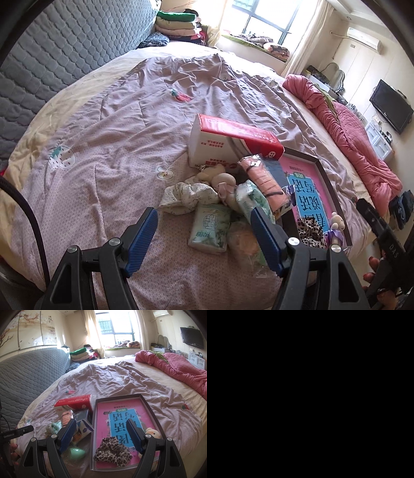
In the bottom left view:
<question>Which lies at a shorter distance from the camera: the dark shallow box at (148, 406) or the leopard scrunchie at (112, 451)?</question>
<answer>the leopard scrunchie</answer>
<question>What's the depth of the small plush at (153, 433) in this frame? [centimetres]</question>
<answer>18.3cm</answer>
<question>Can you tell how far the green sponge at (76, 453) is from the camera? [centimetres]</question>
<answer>18.3cm</answer>
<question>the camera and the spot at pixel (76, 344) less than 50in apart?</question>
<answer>no</answer>
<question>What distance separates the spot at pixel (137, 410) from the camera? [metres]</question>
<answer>0.316m</answer>
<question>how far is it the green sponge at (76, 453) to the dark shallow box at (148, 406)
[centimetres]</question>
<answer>31.1cm</answer>
